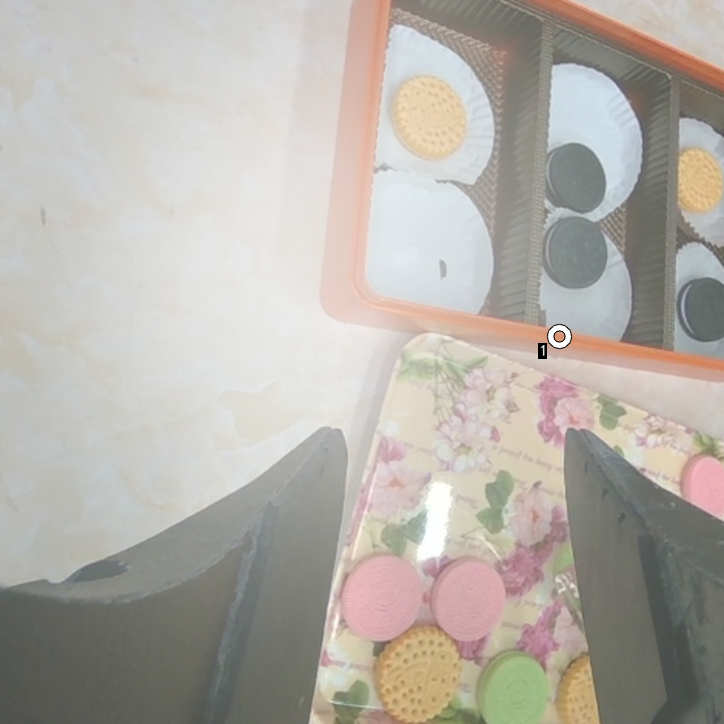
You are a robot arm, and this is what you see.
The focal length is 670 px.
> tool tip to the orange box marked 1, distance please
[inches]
9.0
